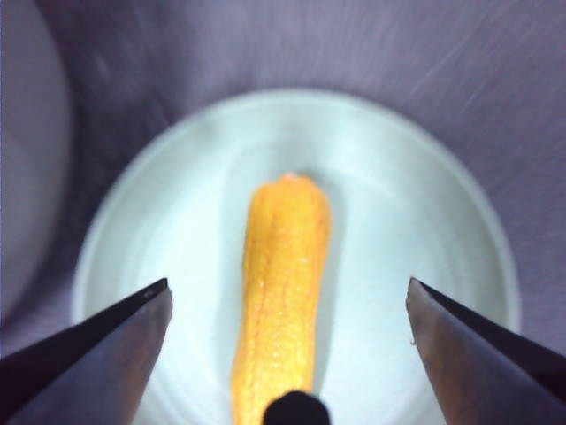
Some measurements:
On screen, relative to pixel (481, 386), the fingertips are higher.
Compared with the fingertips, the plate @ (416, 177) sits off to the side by 6 centimeters right.
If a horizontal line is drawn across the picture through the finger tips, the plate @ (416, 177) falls above it.
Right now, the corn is 4 centimeters from the gripper tips.
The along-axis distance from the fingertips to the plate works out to 8 centimeters.
